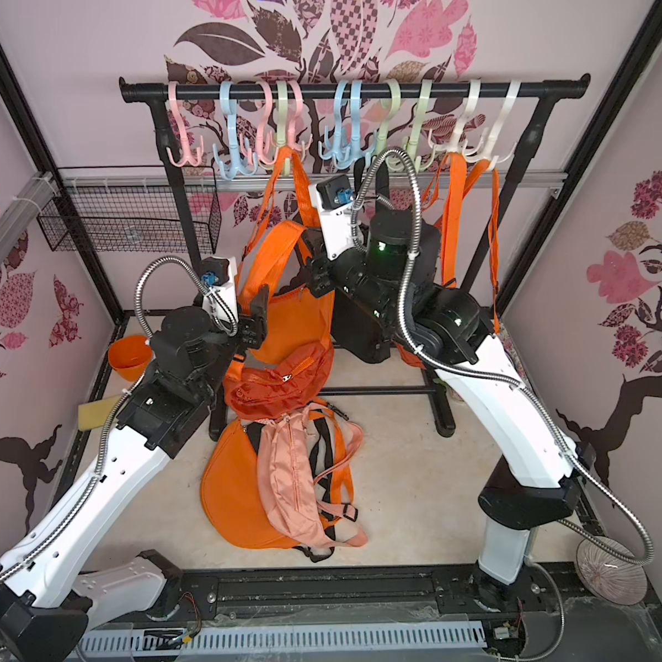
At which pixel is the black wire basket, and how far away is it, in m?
(183, 218), 0.716 m
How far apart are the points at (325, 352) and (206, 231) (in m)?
0.363
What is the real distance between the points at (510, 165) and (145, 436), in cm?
69.4
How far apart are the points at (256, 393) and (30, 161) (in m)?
0.704
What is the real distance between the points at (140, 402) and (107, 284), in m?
0.801
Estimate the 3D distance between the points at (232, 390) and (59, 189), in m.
0.637
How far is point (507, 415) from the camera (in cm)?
42.8
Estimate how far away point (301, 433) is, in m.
0.908
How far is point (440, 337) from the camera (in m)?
0.412
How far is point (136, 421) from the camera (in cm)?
46.3
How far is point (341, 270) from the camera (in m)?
0.489
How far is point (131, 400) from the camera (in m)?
0.493
